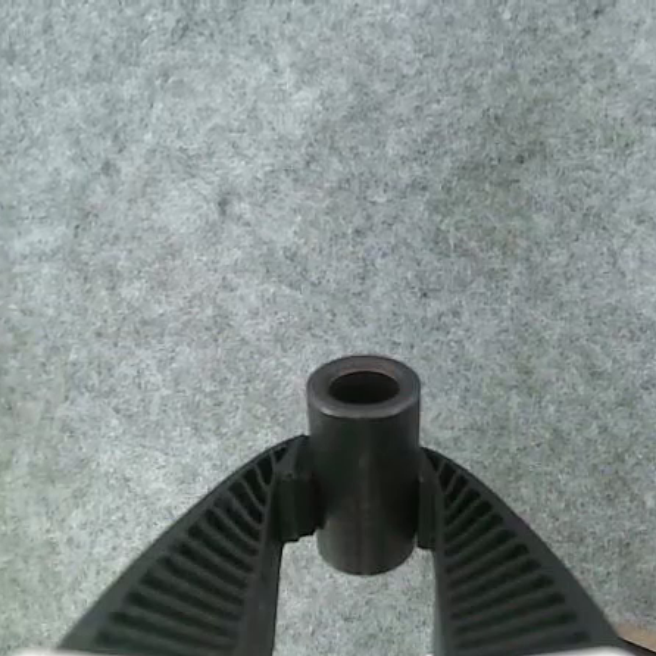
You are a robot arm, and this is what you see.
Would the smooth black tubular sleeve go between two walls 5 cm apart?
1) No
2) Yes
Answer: 2) Yes
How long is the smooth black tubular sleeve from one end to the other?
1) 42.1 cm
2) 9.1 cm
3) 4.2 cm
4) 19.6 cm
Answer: 3) 4.2 cm
